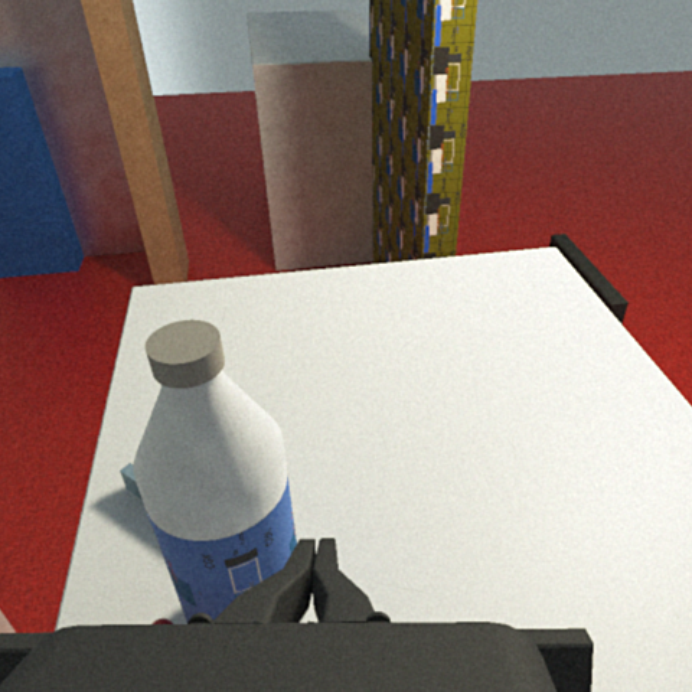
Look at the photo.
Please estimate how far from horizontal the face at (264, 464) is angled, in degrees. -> roughly 64°
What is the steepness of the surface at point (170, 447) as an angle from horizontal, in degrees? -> roughly 63°
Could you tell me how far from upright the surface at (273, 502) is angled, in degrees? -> roughly 0°
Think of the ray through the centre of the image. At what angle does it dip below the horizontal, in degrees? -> roughly 38°
